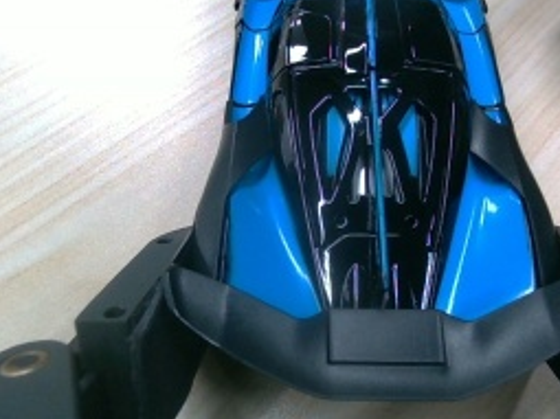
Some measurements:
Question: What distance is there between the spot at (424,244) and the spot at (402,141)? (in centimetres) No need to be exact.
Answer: about 2 cm

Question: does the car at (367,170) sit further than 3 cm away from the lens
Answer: yes

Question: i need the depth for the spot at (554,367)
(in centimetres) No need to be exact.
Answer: about 8 cm

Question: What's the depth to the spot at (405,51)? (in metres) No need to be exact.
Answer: about 0.09 m

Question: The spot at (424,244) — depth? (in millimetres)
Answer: about 73 mm

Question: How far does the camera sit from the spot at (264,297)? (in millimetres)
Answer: about 73 mm

